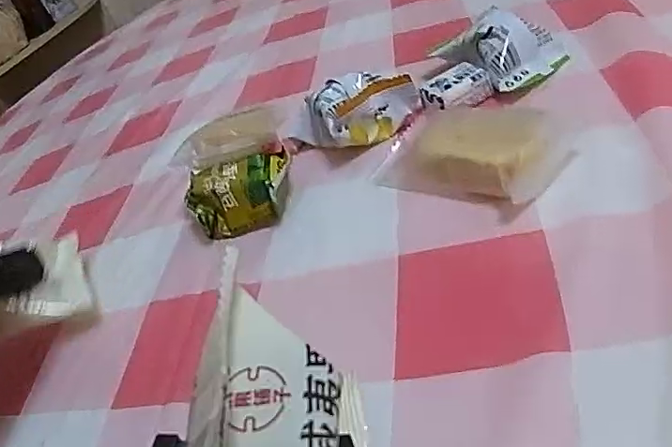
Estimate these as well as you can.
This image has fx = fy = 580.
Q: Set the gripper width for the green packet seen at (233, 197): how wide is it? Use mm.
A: 46 mm or so.
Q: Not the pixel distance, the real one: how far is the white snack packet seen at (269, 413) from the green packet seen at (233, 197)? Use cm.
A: My estimate is 15.1 cm.
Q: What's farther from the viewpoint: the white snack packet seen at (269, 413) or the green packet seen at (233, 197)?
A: The green packet is the farther one.
